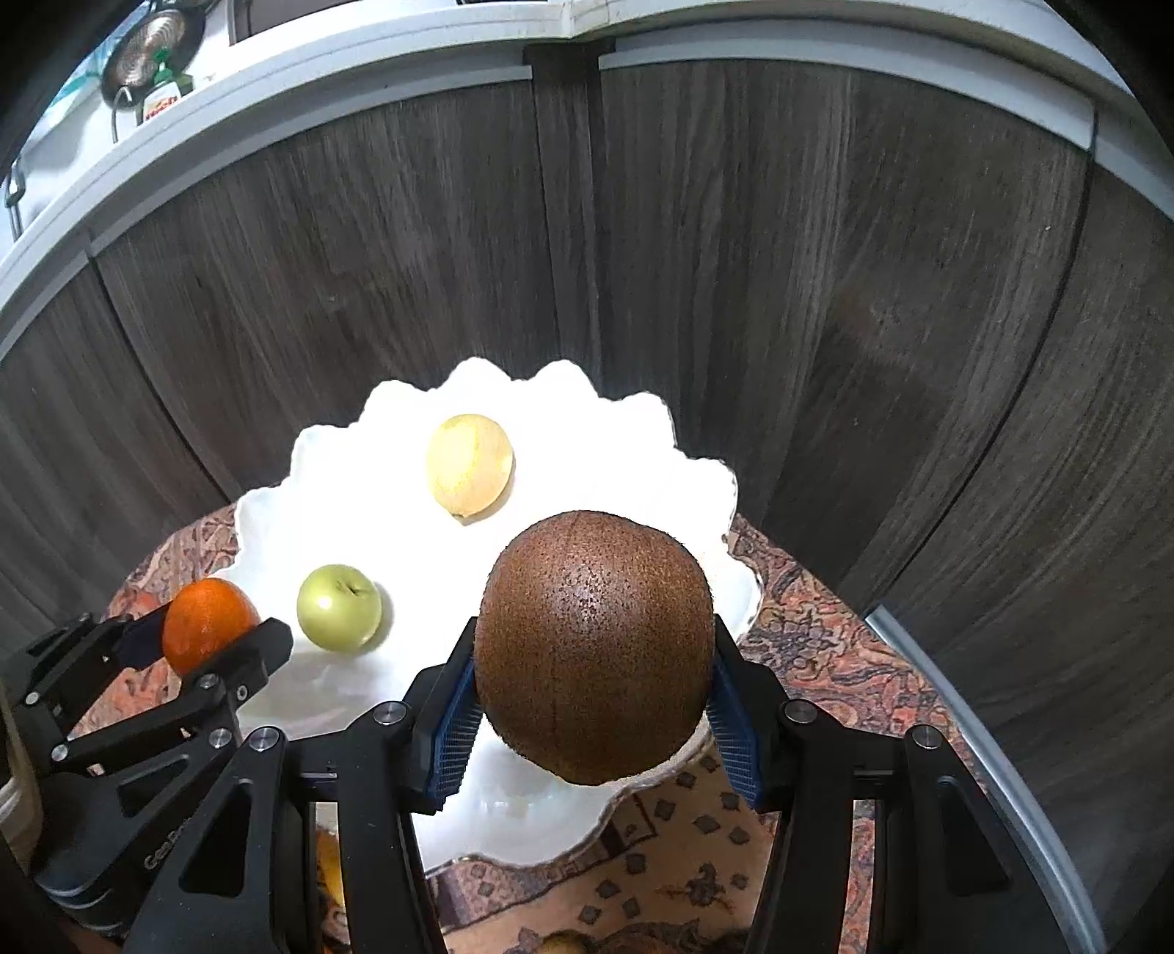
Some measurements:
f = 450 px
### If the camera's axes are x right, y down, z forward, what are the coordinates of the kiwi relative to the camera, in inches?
(0.0, 1.0, 3.2)

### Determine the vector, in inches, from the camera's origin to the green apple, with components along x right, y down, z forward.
(-5.1, 2.0, 7.9)

